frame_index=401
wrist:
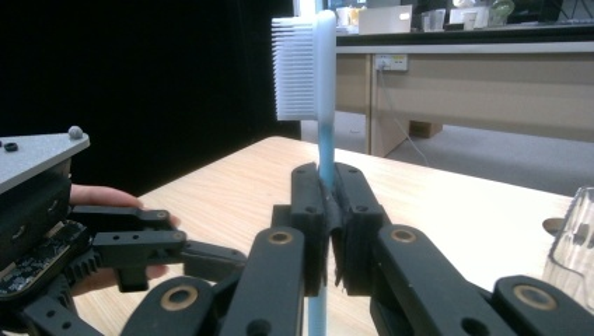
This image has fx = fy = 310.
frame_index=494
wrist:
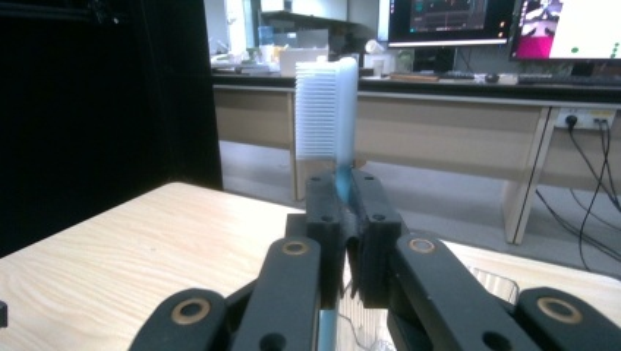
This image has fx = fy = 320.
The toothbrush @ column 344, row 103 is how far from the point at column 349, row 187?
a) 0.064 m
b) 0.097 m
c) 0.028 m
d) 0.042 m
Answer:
c
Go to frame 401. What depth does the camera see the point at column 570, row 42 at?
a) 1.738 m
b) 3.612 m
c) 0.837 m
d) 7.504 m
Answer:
c
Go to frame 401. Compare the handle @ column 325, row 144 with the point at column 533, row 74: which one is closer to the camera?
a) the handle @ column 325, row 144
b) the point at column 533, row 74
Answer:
a
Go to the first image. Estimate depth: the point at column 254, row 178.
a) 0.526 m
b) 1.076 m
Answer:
a
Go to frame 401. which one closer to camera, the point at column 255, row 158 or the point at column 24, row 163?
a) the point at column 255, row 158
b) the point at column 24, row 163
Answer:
b
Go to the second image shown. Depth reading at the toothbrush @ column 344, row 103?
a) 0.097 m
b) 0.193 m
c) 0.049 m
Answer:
a
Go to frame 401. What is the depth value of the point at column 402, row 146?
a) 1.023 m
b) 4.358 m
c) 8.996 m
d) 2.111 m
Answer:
d
